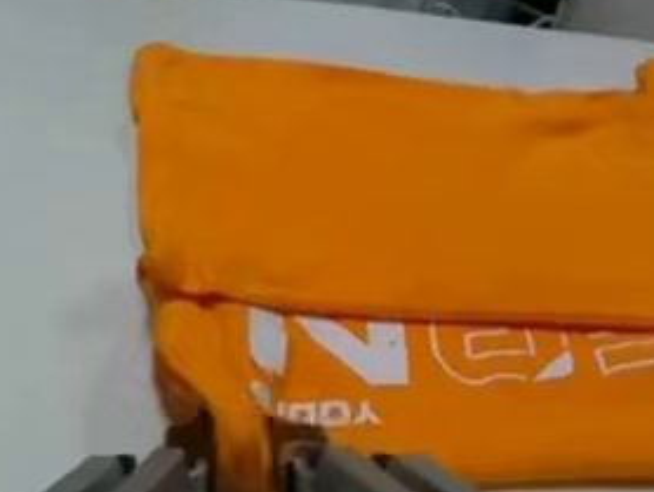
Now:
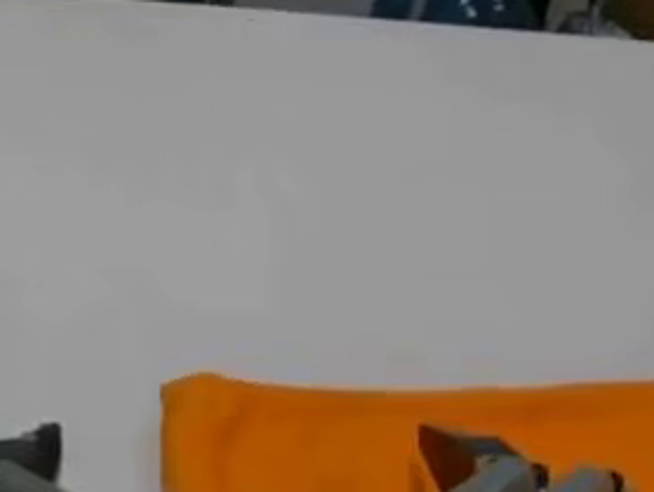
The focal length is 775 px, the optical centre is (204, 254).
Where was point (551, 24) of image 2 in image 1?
hidden
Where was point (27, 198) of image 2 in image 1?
out of view
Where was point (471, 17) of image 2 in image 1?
hidden
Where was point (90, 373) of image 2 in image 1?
[17, 146]
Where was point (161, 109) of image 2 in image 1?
[105, 32]
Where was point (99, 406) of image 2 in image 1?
[19, 160]
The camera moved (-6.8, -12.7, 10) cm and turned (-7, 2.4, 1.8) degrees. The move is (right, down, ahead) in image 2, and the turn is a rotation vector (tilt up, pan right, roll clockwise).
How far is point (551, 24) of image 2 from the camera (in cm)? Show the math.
Match in image 1: hidden, so can't triangulate
Depth ≈ 170.4 cm
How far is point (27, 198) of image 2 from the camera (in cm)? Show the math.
Match in image 1: out of view, so can't triangulate
Depth ≈ 30.3 cm
